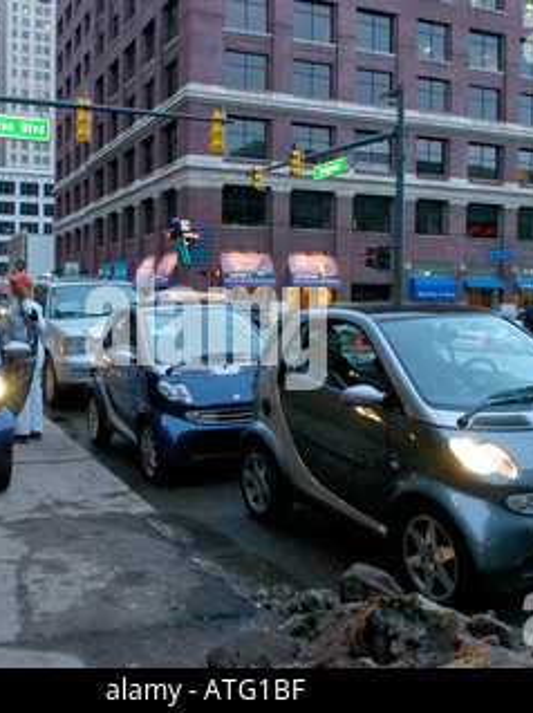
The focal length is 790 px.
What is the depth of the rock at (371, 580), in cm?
402.0
